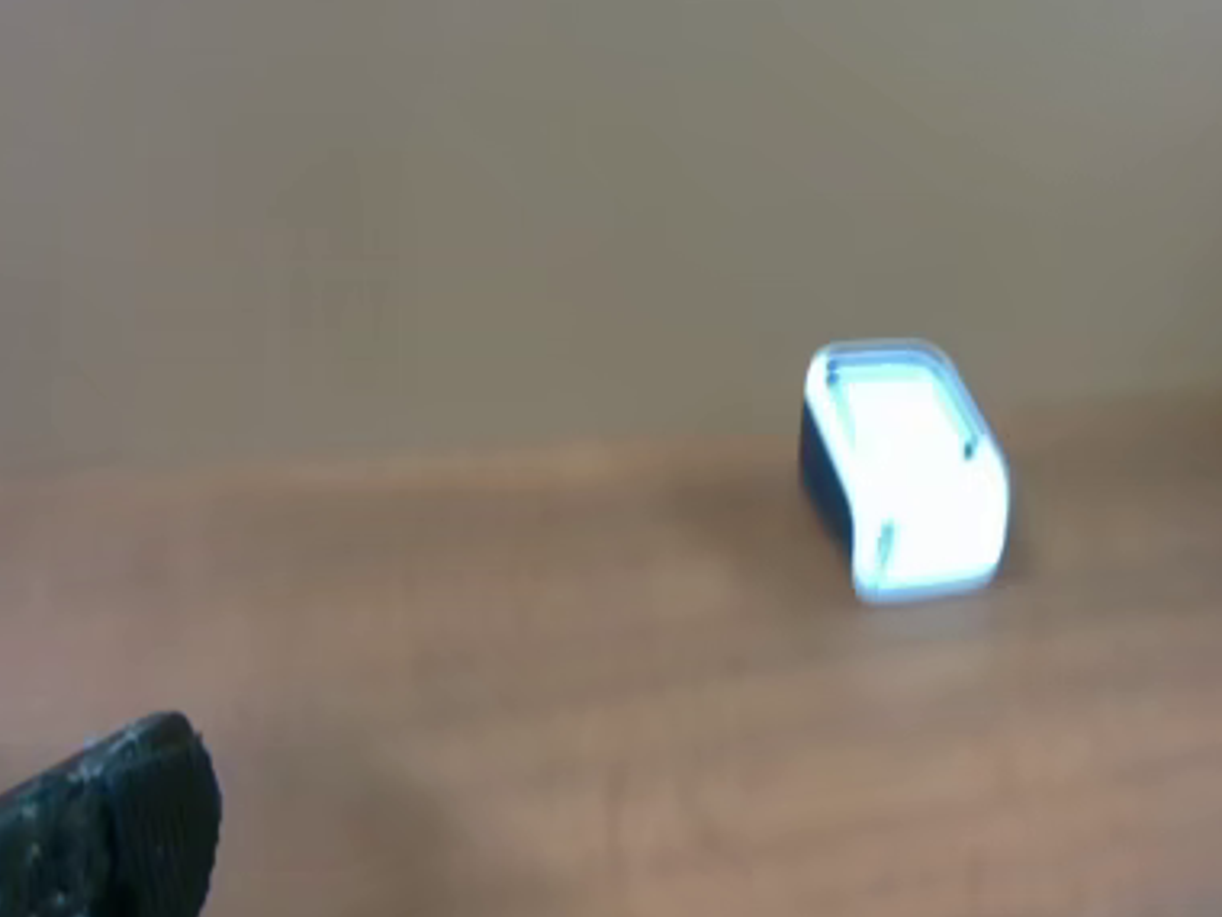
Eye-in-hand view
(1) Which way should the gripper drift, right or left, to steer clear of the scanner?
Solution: left
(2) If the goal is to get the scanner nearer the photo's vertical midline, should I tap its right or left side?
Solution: right
